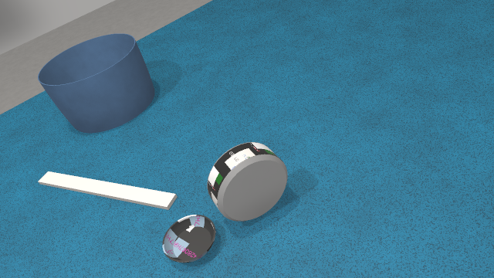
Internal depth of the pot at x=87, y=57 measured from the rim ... 99 mm
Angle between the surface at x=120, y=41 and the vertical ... 0°
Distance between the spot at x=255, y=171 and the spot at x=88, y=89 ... 345 mm
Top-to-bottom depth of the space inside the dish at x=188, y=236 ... 11 mm
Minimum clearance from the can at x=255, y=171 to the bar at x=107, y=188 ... 77 mm
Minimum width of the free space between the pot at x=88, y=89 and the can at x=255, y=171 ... 291 mm
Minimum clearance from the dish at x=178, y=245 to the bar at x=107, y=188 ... 40 mm
